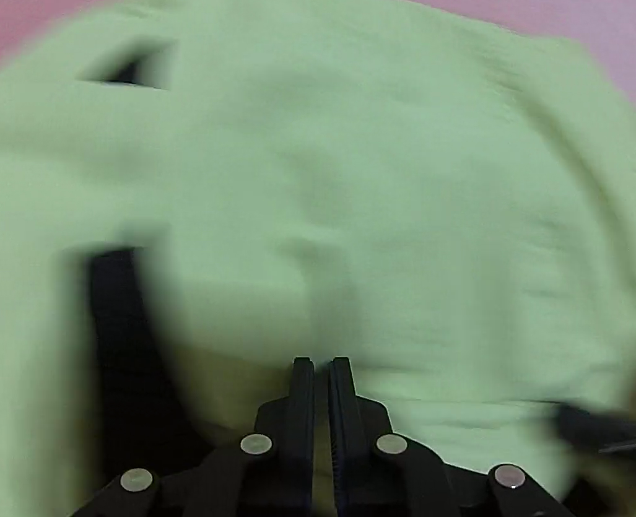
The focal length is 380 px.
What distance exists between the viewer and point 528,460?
0.341 ft

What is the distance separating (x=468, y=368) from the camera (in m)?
0.116

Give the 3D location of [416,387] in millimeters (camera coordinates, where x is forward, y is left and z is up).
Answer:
(114, -31, -41)

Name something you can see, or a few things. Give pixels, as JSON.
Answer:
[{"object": "green shirt", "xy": [344, 177]}]

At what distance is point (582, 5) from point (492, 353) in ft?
0.825

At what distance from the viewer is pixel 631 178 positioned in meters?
0.131

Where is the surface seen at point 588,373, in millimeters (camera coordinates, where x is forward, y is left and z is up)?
(119, -108, -44)

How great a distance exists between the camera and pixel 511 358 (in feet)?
0.383

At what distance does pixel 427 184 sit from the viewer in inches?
4.71

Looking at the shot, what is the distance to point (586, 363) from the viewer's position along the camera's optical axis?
0.391 feet

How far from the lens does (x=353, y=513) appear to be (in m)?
0.060

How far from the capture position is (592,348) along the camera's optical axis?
121 millimetres
